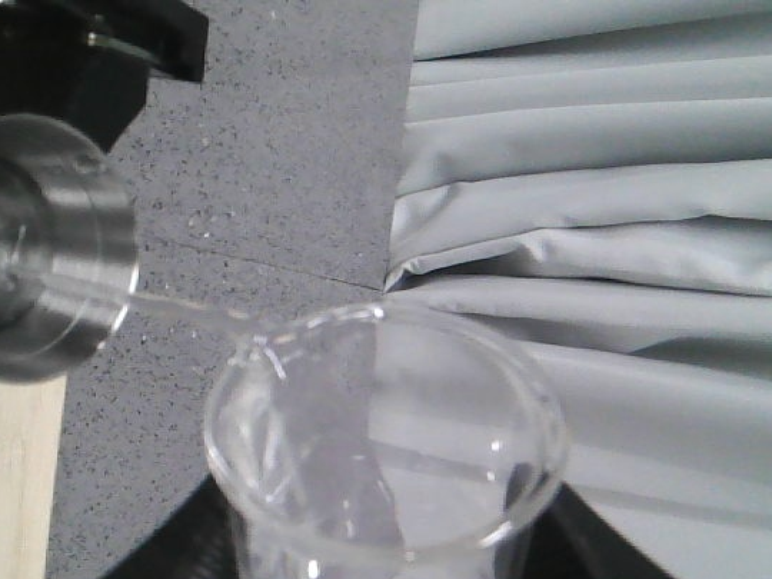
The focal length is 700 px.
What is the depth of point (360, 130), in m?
0.545
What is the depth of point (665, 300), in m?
0.494
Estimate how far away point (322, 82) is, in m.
0.491
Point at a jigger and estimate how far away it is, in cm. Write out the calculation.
Location: (20, 242)
Edges: (32, 115), (32, 382)
Span in pixels = 382 - 115 = 267 px
Physical span ≈ 4.5 cm
Depth = focal length * physical span / span in pixels = 700 * 4.5 / 267 = 11.8 cm
